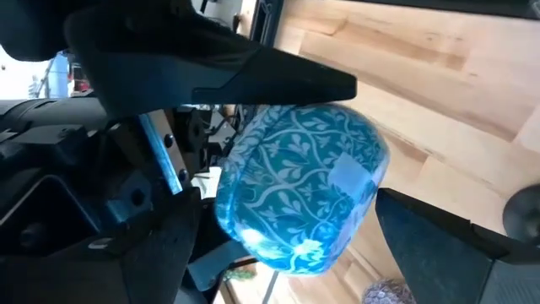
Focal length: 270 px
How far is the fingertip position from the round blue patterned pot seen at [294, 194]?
2.9 cm.
